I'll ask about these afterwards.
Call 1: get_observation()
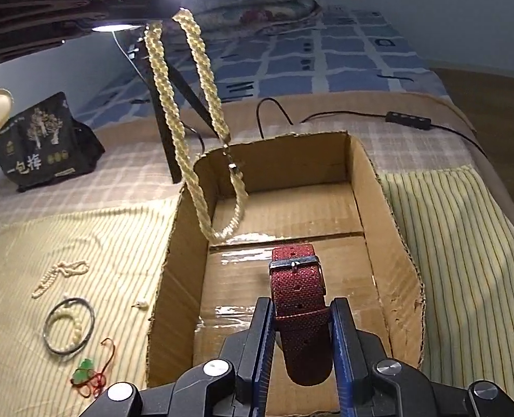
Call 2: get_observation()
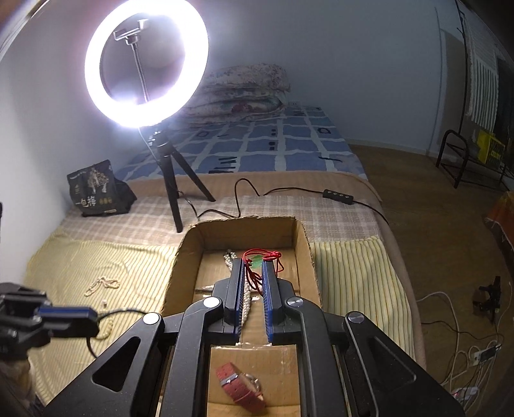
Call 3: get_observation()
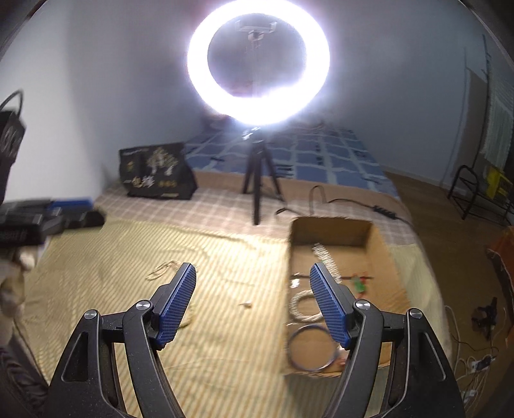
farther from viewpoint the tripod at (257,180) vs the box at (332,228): the tripod
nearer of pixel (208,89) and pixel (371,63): pixel (208,89)
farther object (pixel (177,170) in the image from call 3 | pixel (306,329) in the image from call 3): pixel (177,170) in the image from call 3
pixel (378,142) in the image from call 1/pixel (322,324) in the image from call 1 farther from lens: pixel (378,142) in the image from call 1
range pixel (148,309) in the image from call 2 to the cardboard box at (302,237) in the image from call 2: 26.0 centimeters
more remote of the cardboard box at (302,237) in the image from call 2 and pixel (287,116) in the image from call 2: pixel (287,116) in the image from call 2
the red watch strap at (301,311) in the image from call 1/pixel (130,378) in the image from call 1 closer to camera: the red watch strap at (301,311) in the image from call 1
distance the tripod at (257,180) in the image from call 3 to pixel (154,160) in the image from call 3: 28.7 centimeters
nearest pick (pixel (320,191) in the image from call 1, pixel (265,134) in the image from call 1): pixel (320,191) in the image from call 1
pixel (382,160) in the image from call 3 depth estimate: 144.0 centimeters
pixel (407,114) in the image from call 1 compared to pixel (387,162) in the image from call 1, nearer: pixel (387,162) in the image from call 1
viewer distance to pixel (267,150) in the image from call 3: 41.5 centimeters
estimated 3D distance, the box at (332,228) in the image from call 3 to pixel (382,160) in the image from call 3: 156.3 centimeters
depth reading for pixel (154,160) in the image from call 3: 47.1 centimeters
